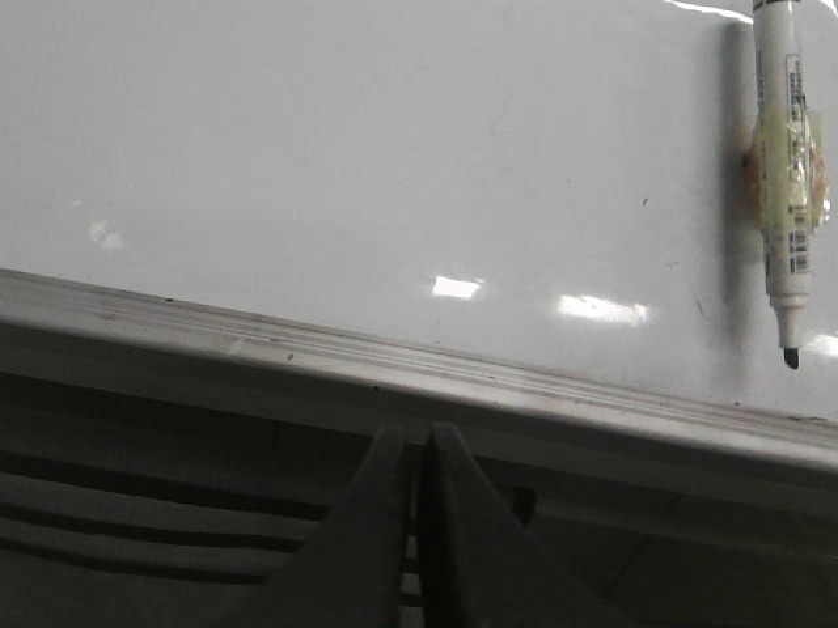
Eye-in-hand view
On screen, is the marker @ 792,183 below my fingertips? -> no
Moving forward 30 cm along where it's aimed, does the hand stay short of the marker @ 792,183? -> no
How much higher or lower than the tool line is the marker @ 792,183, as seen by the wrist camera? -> 2.6 cm up
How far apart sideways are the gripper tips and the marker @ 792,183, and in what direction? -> 13.3 cm to the right
